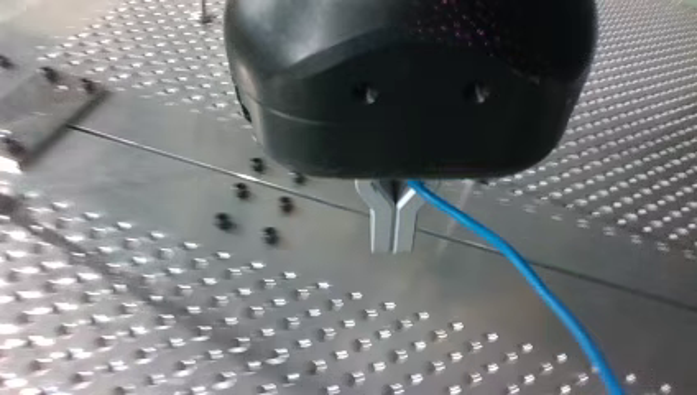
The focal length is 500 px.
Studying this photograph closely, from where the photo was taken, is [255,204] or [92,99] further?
[92,99]

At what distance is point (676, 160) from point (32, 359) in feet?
1.687

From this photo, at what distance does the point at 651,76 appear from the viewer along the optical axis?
583 mm

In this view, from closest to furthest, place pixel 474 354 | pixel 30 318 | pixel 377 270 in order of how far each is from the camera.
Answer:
1. pixel 30 318
2. pixel 474 354
3. pixel 377 270

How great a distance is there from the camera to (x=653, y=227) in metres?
0.387

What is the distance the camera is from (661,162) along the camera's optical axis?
0.455 metres

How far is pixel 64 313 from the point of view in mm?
250

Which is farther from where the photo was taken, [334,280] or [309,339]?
[334,280]

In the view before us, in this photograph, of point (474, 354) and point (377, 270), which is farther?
point (377, 270)

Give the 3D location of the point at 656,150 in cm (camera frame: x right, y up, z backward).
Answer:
(28.2, 5.8, -46.7)

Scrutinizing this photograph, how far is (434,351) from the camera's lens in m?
0.274

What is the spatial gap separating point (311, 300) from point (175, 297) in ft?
0.240

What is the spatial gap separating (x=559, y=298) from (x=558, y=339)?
3.3 cm

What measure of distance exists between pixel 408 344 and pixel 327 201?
115mm

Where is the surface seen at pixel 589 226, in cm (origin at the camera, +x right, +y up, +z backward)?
(17.5, -1.0, -37.4)

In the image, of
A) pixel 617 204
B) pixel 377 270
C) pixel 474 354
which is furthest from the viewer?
pixel 617 204

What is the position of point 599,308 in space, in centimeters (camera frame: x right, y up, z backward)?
(15.6, -6.1, -31.9)

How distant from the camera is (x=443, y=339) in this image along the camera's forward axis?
280mm

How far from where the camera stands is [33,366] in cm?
22.8

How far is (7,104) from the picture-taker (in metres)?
0.346

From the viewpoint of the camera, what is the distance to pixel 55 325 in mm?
244

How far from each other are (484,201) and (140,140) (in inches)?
9.89
